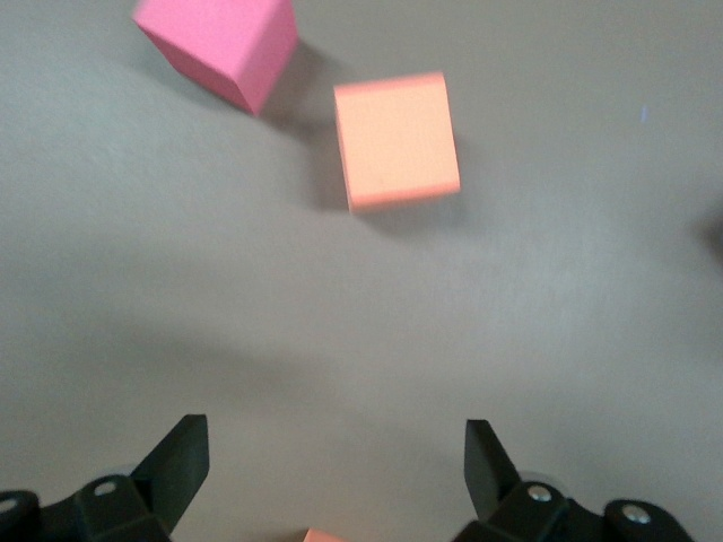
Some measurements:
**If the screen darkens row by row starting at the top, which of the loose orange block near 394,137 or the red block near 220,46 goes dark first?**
The red block.

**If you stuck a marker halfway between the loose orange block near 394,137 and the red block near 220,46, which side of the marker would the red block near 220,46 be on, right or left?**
Left.

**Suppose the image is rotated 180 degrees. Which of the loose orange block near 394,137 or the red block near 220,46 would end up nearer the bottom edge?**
The red block.

